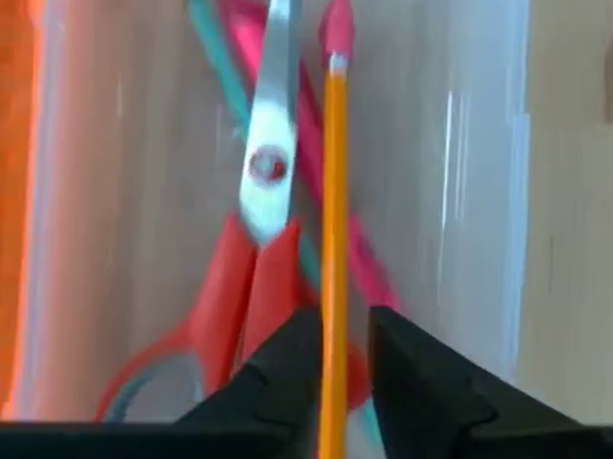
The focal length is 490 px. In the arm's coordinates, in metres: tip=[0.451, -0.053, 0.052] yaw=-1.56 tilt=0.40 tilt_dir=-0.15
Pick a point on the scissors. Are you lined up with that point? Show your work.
Scissors: pixel (253, 241)
Where the gripper would land: (325, 307)
Offset right in the picture ~ -0.024 m
Offset up in the picture ~ 0.021 m
Picture right, in the arm's axes = (cos(yaw), sin(yaw)) = (cos(-1.56), sin(-1.56)) = (0.011, -1.000)
Picture up, in the arm's axes = (-sin(yaw), cos(yaw)) = (1.000, 0.011)
Move = offset right * picture right + offset up * picture up = -0.024 * (0.011, -1.000) + 0.021 * (1.000, 0.011) = (0.021, 0.024) m
Goal = tip + move = (0.451, -0.053) + (0.021, 0.024) = (0.472, -0.029) m
Distance to move = sqrt(0.021**2 + 0.024**2) = 0.032 m
Lined up (within 0.02 m)? 0.032 >= 0.02, so no
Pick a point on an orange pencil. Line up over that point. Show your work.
Orange pencil: pixel (334, 256)
Where the gripper would land: (325, 307)
Offset right in the picture ~ -0.003 m
Offset up in the picture ~ 0.017 m
Picture right, in the arm's axes = (cos(yaw), sin(yaw)) = (cos(-1.56), sin(-1.56)) = (0.011, -1.000)
Picture up, in the arm's axes = (-sin(yaw), cos(yaw)) = (1.000, 0.011)
Move = offset right * picture right + offset up * picture up = -0.003 * (0.011, -1.000) + 0.017 * (1.000, 0.011) = (0.017, 0.003) m
Goal = tip + move = (0.451, -0.053) + (0.017, 0.003) = (0.468, -0.050) m
Distance to move = sqrt(0.017**2 + 0.003**2) = 0.017 m
Lined up to begin with (within 0.02 m)? 0.017 < 0.02, so yes
